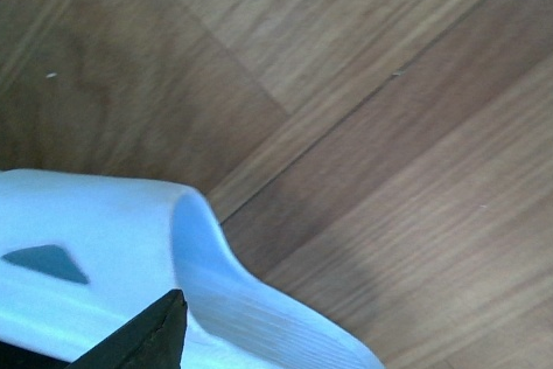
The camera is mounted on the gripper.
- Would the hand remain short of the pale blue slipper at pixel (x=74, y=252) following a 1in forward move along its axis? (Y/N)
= Y
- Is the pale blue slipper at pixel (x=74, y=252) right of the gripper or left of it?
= left
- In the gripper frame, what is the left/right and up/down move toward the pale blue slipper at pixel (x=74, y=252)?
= left by 4.2in and down by 1.2in
